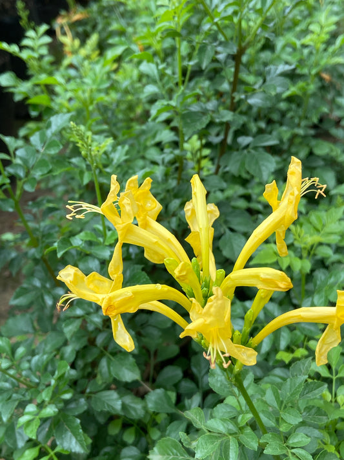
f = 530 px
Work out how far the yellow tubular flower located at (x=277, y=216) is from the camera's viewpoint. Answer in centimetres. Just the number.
19.0

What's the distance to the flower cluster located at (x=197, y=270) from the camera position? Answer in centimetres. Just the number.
19.1

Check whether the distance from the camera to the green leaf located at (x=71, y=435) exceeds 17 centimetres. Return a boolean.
True

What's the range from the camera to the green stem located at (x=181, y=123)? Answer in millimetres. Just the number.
285

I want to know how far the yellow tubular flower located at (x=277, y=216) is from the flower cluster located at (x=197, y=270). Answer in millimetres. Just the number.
34

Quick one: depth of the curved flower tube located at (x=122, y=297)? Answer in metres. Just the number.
0.179

